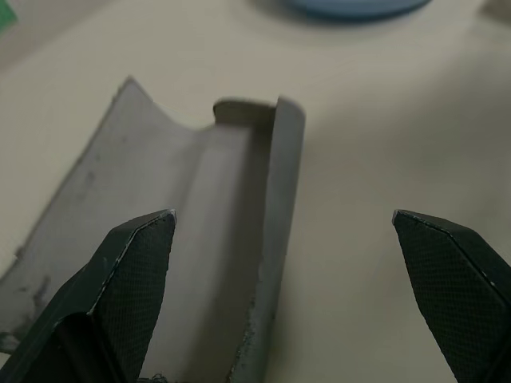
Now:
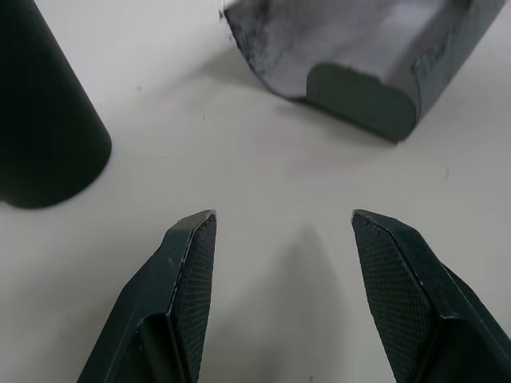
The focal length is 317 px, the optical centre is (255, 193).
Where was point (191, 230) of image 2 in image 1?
on the gripper
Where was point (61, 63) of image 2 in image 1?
out of view
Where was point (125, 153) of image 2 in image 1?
out of view
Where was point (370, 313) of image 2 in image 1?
on the gripper
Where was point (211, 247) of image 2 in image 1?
on the gripper
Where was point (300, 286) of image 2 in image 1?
out of view
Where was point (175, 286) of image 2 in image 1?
on the gripper
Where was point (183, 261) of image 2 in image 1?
on the gripper
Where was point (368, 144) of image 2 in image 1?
out of view
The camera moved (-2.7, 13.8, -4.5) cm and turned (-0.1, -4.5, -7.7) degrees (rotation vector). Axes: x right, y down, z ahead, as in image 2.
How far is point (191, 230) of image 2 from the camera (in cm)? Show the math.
Same point in image 1: it moves with the camera, so can't triangulate
Depth by eye: about 8.0 cm
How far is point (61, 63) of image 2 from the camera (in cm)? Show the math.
Same point in image 1: out of view, so can't triangulate
Depth by eye: about 13.0 cm
